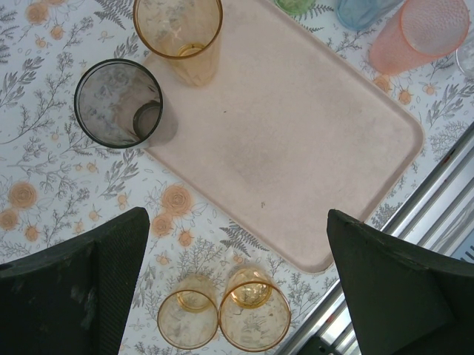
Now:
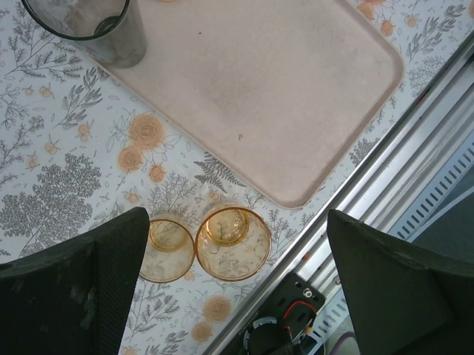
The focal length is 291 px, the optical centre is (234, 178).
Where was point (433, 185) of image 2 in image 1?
[463, 249]
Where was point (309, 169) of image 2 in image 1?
hidden
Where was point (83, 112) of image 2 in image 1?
[122, 183]
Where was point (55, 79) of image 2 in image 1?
[100, 156]
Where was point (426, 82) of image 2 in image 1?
[449, 146]
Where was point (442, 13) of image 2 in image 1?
[462, 80]
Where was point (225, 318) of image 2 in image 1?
out of view
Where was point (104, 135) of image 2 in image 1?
[140, 204]
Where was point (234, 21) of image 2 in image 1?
[256, 99]
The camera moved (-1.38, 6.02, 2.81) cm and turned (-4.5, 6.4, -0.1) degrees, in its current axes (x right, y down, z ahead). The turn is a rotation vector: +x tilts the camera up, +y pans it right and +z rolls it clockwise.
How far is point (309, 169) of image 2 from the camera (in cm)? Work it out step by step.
Same point in image 1: hidden, so can't triangulate
Depth ≈ 40.6 cm
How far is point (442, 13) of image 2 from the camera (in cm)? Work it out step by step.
Same point in image 1: (462, 80)
Lens distortion: small
Corrected for the turn = (462, 80) rotated by (4.5, -6.4, 0.1) degrees = (419, 63)
Shift in y = 63 - 13 = 50 px
Pixels from centre = 63 - 178 = -115 px
Depth = (focal length * move down - pixels from centre * move ahead) / shift = (291 * 6.02 - (-115) * 2.81) / 50 = (1751.82 - (-323.15)) / 50 = 2074.97 / 50 = 41.5 cm
